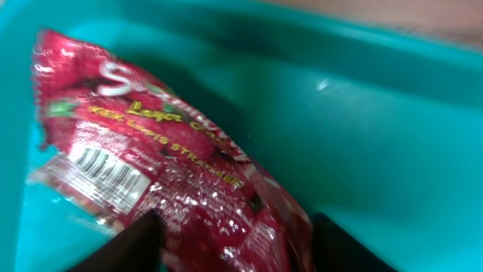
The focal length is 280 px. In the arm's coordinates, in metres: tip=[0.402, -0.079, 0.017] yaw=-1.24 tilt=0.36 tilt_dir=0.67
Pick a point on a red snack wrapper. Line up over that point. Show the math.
Red snack wrapper: at (160, 163)
Spot straight below the gripper: (235, 224)
Offset right in the picture: about -0.020 m
Offset up in the picture: about 0.025 m
Picture right, in the arm's axes = (cos(yaw), sin(yaw)) = (cos(-1.24), sin(-1.24)) = (0.325, -0.946)
Picture up, in the arm's axes = (-sin(yaw), cos(yaw)) = (0.946, 0.325)
Move = offset right * picture right + offset up * picture up = -0.020 * (0.325, -0.946) + 0.025 * (0.946, 0.325) = (0.017, 0.027) m
Goal = tip + move = (0.402, -0.079) + (0.017, 0.027) = (0.419, -0.052) m
Distance to move = sqrt(0.017^2 + 0.027^2) = 0.032 m
Lined up to begin with (within 0.02 m)? 0.032 >= 0.02, so no
